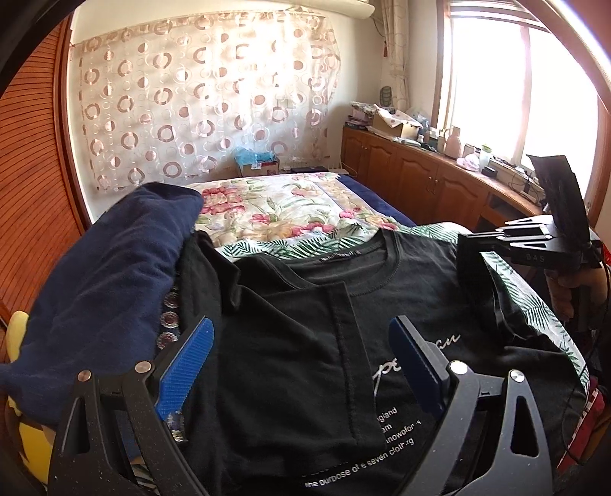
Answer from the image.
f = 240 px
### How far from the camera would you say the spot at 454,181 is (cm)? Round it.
Approx. 110 cm

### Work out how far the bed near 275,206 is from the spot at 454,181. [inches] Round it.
Approx. 40 in

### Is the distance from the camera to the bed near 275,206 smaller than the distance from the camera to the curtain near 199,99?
Yes

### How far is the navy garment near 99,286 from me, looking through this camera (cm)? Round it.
Approx. 12 cm

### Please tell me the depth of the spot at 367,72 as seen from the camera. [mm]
Approx. 1595 mm

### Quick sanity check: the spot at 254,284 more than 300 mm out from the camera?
No

